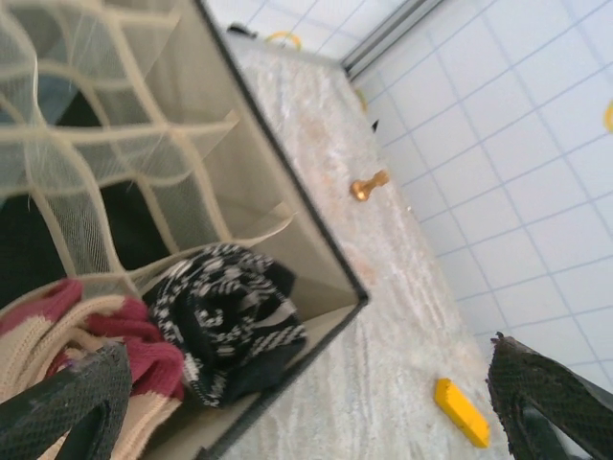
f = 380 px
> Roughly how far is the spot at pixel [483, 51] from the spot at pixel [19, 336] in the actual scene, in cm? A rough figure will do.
Approximately 63 centimetres
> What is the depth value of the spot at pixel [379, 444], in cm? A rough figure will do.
Approximately 35 centimetres
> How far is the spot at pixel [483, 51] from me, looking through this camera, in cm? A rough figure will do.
Approximately 55 centimetres
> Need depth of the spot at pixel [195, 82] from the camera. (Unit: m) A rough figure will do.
Approximately 0.27 metres
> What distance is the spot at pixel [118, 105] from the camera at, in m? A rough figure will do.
Approximately 0.25 metres
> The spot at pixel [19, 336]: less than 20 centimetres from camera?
Yes
